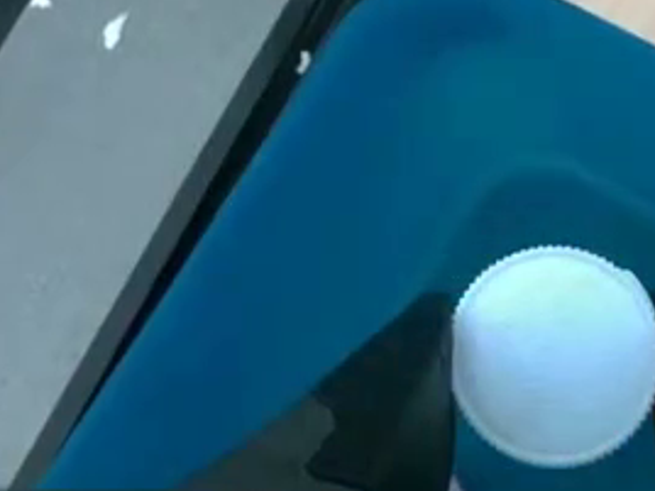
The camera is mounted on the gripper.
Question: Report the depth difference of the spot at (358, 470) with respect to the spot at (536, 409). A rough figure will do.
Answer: Roughly -27mm

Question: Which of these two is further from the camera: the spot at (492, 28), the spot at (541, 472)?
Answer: The spot at (541, 472)

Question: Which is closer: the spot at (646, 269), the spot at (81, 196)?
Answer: The spot at (646, 269)

